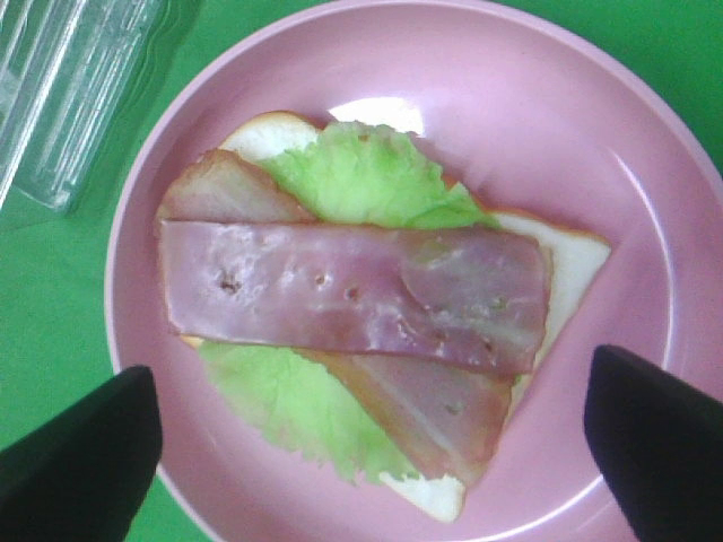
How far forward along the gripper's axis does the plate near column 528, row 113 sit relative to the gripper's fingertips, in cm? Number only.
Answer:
8.8
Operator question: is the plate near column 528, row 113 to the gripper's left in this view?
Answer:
no
